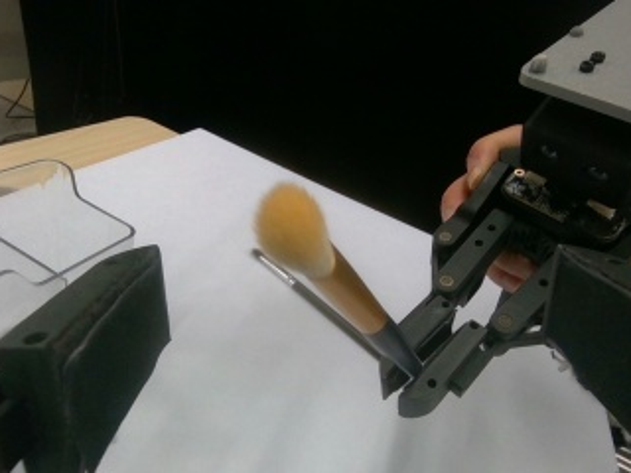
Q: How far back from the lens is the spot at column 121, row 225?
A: 21.8 cm.
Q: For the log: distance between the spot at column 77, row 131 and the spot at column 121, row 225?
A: 35.2 cm.
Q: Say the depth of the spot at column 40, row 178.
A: 21.8 cm.
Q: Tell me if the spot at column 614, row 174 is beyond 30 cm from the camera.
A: No.
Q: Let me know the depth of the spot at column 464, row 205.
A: 18.4 cm.
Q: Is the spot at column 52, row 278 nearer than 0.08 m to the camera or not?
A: No.
